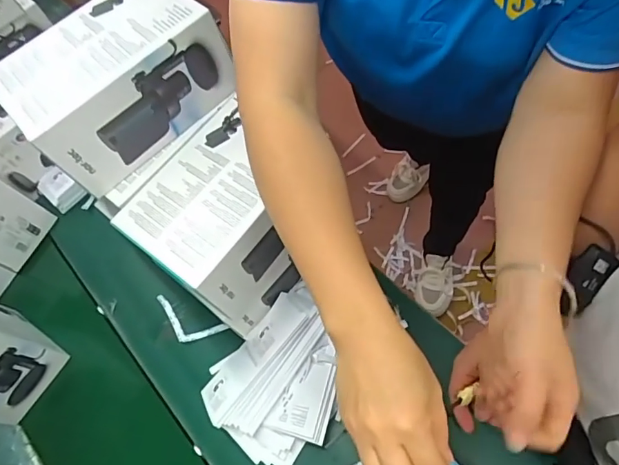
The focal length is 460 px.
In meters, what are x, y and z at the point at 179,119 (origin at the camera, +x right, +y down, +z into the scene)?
(-0.159, -0.140, 0.561)

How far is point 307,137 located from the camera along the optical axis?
1.227 ft

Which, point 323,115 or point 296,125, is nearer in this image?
point 296,125

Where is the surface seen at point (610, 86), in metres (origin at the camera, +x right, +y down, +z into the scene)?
(0.267, -0.130, 0.389)

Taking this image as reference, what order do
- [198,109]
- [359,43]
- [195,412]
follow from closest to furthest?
[359,43] → [198,109] → [195,412]

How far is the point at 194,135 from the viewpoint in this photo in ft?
1.877

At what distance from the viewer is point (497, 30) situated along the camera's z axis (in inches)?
15.60

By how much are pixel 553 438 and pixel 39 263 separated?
33.83 inches

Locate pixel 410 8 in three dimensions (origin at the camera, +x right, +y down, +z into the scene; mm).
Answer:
(93, -205, 404)

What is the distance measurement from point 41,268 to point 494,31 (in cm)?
84.4

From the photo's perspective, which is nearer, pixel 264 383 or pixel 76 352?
pixel 264 383

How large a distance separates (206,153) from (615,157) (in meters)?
0.429

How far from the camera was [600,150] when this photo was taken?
417 mm

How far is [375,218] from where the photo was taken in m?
1.608

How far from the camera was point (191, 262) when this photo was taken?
486 millimetres

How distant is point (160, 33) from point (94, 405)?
69.9 cm

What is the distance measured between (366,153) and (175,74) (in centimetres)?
130.2

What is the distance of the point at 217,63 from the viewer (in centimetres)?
54.4

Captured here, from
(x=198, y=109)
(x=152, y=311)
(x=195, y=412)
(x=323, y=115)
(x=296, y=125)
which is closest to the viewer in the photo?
(x=296, y=125)

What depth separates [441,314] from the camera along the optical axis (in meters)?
1.369

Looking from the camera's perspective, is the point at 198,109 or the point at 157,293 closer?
the point at 198,109

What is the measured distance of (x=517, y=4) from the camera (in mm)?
366

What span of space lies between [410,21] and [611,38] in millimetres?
167
